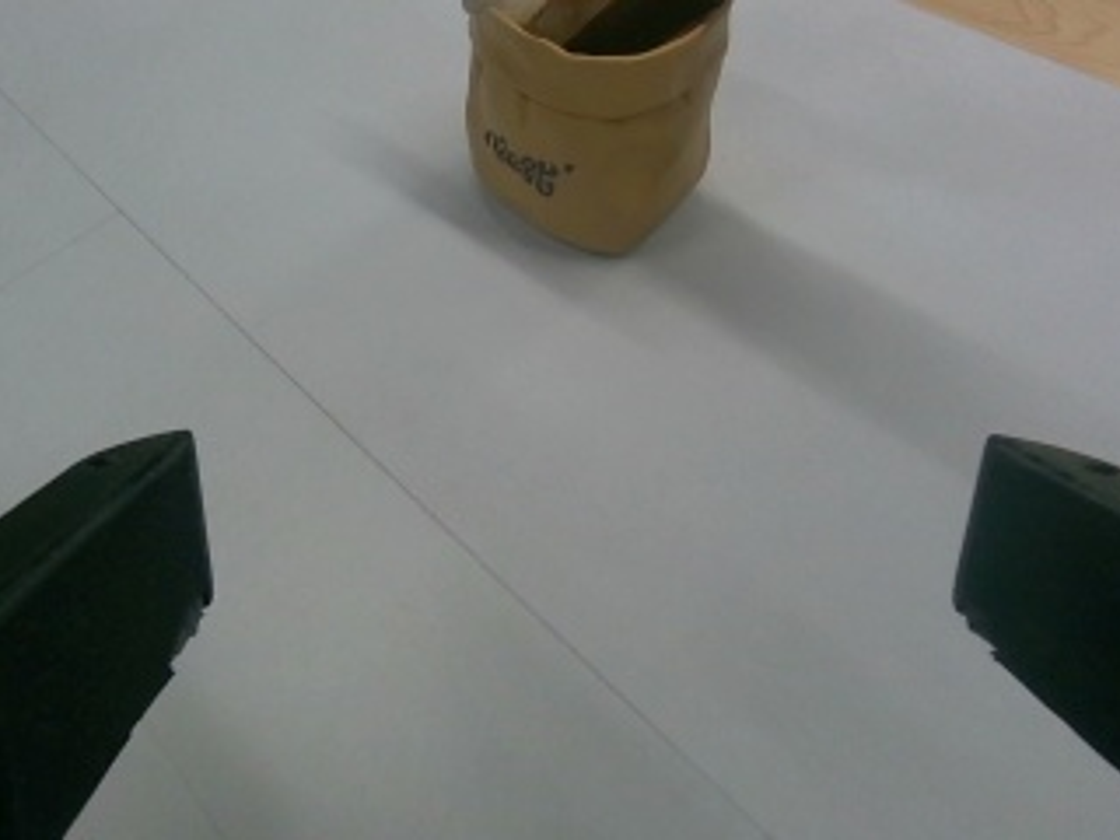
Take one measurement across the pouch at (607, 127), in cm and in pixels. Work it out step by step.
True span: about 7.9 cm
Edges: (467, 127), (708, 127)
Span in pixels = 708 - 467 = 241 px
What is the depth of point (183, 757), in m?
0.193
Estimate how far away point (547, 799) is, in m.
0.181
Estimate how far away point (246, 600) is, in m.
0.213
